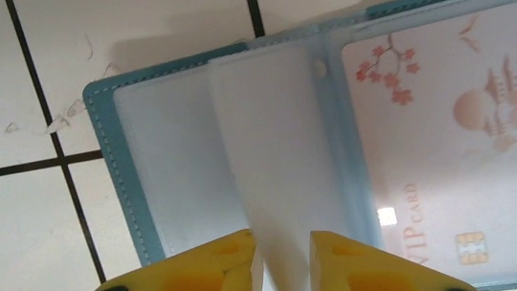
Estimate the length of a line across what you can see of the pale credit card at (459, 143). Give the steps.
True size ~ 9.3 cm
Edge pixels: (433, 23), (491, 282)
Apparent size = sqrt((491 - 433)**2 + (282 - 23)**2) = 265 px
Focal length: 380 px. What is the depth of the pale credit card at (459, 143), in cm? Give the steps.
Depth = focal length * true size / apparent size = 380 * 9.3 / 265 = 13.3 cm
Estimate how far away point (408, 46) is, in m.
0.123
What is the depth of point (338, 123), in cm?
13.1
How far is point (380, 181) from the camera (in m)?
0.131
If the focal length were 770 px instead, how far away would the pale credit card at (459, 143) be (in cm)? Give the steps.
Depth = focal length * true size / apparent size = 770 * 9.3 / 265 = 27.0 cm
